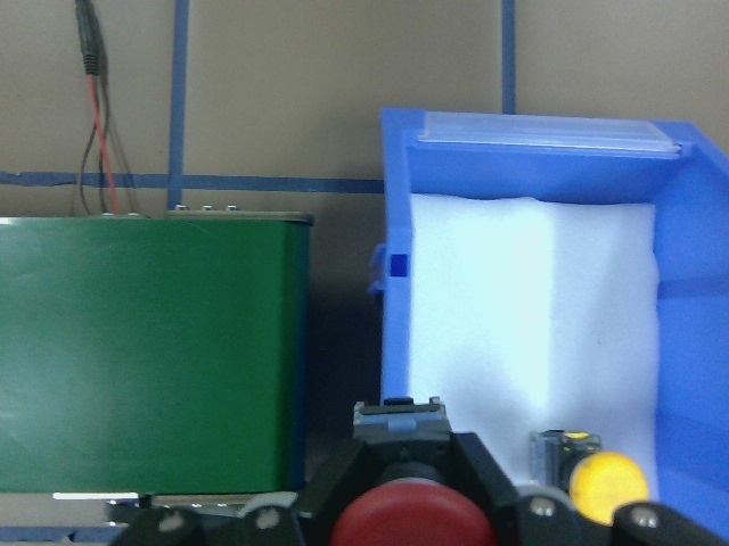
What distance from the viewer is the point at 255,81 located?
1.240 feet

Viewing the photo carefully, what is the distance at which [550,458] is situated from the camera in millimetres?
302

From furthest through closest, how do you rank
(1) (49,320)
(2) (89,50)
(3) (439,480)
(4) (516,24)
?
(4) (516,24) > (2) (89,50) > (1) (49,320) > (3) (439,480)

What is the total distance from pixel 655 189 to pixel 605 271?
0.062 metres

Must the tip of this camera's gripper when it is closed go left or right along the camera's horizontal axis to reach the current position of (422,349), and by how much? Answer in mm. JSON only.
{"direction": "right", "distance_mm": 23}

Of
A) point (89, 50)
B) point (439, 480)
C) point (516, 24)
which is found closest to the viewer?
point (439, 480)

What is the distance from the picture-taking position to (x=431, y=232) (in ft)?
1.119

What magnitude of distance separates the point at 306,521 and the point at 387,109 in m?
0.271

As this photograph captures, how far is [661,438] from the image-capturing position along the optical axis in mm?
334

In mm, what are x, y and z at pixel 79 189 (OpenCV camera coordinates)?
(-199, -58, 366)

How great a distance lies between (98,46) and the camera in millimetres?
375

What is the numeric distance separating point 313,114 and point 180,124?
0.094m

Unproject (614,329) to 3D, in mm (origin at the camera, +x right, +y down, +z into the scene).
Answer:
(160, 36, 342)

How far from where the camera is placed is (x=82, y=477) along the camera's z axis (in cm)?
28.1

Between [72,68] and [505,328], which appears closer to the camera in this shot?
[505,328]

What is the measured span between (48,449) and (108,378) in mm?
48

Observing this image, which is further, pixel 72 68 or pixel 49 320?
pixel 72 68

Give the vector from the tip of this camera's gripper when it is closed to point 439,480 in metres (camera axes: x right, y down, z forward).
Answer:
(0.008, -0.001, -0.016)

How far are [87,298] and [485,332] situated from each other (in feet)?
0.776

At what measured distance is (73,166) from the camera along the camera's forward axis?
1.205ft

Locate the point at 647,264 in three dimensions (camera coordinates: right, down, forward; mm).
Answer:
(184, -6, 346)

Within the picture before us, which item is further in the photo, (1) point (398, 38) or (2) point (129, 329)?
(1) point (398, 38)

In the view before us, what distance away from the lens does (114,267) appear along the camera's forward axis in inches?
11.64

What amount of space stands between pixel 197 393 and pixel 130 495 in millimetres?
64

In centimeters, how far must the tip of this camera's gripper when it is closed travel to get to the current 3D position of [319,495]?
4.6

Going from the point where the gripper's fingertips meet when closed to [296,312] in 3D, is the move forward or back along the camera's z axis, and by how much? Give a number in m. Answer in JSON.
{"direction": "forward", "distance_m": 0.139}

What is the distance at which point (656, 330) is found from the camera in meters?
0.343
